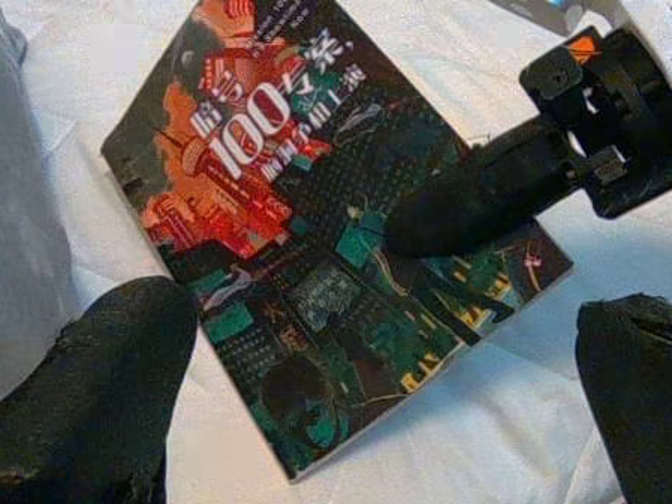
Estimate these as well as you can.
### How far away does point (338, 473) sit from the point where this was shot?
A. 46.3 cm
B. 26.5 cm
B

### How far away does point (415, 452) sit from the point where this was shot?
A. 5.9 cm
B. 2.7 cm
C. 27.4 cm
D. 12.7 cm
C

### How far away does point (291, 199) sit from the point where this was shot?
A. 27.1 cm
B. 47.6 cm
A

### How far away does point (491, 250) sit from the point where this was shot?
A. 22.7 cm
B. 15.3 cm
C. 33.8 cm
A

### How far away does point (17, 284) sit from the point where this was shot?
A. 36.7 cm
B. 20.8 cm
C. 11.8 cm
B

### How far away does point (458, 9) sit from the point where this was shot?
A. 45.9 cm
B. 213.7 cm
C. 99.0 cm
A

